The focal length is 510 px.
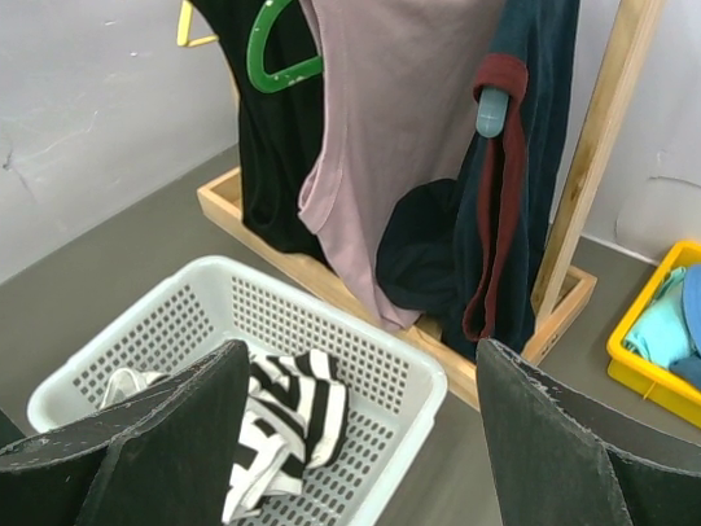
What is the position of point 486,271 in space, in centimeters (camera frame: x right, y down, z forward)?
(11.8, 0.7, 43.6)

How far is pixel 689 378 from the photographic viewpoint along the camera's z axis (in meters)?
0.52

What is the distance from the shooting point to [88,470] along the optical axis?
6.5 centimetres

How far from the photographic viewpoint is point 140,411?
0.299 feet

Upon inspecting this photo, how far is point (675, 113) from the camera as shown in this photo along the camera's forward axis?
1.974 feet

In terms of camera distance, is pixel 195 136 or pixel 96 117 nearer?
pixel 96 117

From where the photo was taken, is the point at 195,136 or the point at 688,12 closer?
the point at 688,12

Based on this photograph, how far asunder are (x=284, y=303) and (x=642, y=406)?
1.419ft

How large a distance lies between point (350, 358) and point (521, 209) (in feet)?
0.88

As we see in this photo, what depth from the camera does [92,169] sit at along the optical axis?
35.55 inches

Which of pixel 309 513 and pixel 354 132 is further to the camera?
pixel 309 513

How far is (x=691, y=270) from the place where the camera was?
1.958ft

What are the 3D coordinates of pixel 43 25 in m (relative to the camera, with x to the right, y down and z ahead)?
(-0.441, -0.342, 0.757)

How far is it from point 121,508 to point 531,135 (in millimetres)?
361

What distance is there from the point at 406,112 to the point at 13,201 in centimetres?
68.8

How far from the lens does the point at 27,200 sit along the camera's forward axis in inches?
33.00

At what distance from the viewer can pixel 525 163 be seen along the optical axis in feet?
1.12

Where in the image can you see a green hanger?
[257,52]
